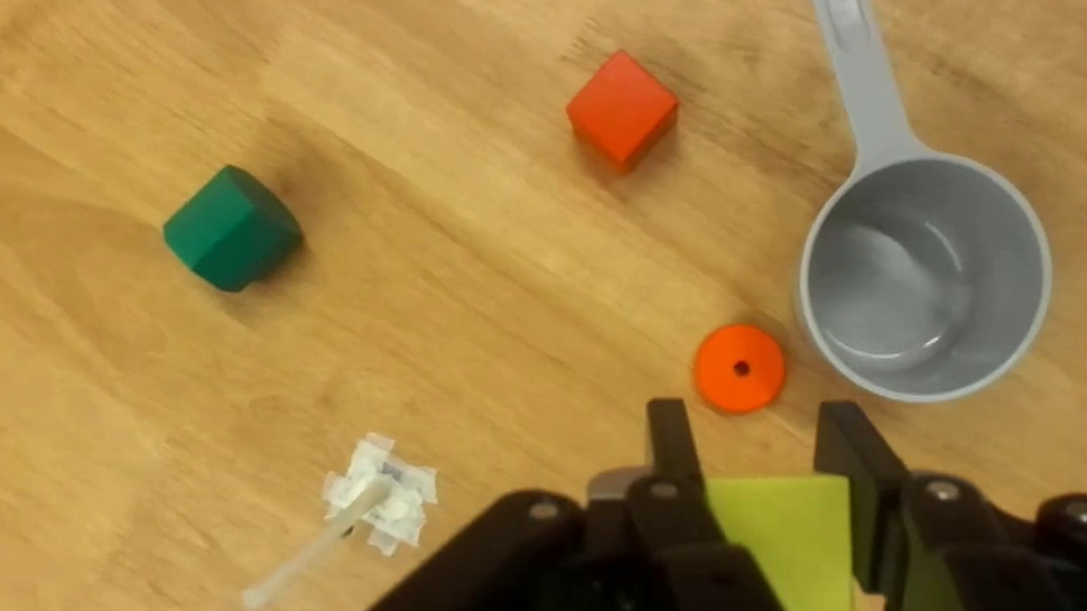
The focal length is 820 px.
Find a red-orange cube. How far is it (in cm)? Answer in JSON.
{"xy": [622, 110], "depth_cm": 32.3}
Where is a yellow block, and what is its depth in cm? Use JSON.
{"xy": [786, 547], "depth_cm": 14.4}
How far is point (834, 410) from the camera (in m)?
0.162
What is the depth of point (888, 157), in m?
0.287
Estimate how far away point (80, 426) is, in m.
0.373
